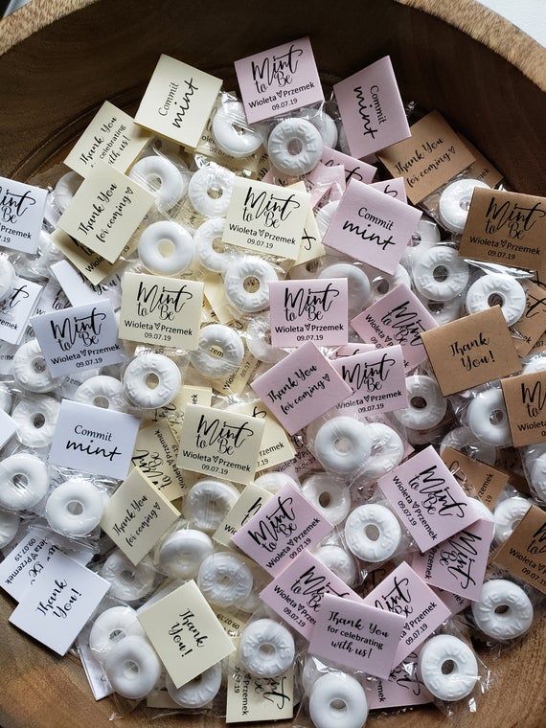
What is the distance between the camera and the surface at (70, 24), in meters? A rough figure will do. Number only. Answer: 0.44
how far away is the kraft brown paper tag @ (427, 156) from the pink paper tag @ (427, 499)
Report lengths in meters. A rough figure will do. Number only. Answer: 0.14
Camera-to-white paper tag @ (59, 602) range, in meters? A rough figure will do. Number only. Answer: 0.44
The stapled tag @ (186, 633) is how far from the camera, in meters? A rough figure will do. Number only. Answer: 0.42
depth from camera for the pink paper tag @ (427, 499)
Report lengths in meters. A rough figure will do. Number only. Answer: 0.43
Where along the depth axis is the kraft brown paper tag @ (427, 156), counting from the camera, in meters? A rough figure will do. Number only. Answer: 0.46
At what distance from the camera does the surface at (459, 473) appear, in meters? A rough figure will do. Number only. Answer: 0.44
